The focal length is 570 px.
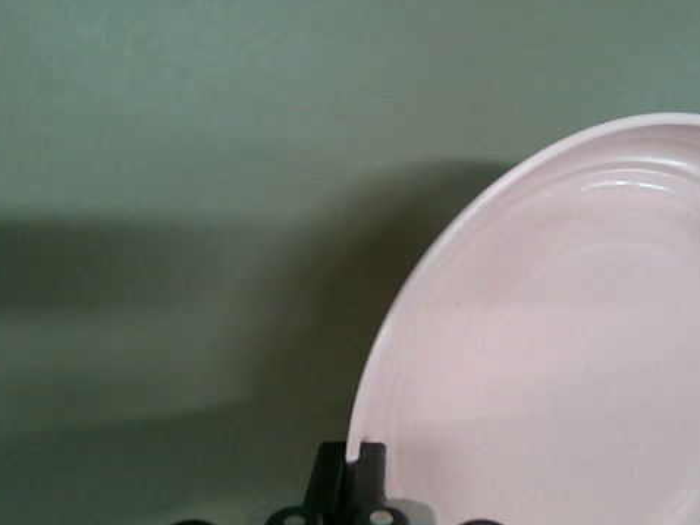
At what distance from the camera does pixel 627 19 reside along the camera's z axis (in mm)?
247

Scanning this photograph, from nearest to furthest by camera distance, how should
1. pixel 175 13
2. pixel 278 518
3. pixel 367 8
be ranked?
pixel 278 518
pixel 175 13
pixel 367 8

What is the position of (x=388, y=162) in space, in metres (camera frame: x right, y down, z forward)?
(0.015, -0.038, 0.218)

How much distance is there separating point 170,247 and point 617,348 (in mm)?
152

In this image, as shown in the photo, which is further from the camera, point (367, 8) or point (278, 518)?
point (367, 8)

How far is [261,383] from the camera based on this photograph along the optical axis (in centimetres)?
21.6

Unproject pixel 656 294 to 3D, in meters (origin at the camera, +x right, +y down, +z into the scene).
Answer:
(0.101, 0.010, 0.181)

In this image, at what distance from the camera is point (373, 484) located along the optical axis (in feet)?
0.447

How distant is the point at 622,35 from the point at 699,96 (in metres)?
0.060

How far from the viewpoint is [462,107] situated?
0.225 metres

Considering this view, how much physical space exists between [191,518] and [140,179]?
12.6cm

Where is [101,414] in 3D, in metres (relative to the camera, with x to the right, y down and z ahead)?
(-0.084, 0.051, 0.197)

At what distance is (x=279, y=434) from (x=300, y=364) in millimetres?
29

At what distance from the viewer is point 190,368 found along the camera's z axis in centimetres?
20.5

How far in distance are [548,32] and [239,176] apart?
0.142 metres

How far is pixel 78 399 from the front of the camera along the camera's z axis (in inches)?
7.62

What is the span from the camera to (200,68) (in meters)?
0.187

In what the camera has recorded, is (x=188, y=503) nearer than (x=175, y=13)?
No

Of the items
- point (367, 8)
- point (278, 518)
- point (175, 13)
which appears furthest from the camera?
point (367, 8)

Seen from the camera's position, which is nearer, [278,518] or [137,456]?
[278,518]

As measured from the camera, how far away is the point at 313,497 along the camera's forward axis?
0.131 meters

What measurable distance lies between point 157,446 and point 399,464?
0.315 ft

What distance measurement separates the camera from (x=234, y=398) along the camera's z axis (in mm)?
213
